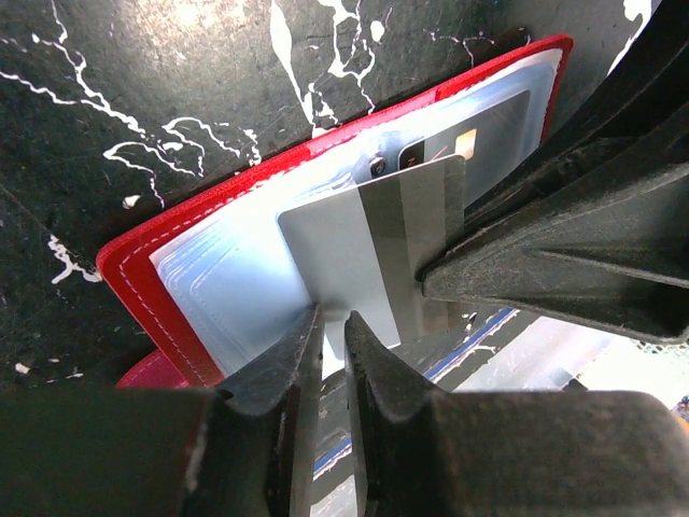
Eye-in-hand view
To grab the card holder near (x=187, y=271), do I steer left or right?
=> Left
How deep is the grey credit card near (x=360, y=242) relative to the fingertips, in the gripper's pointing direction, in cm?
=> 0.6 centimetres
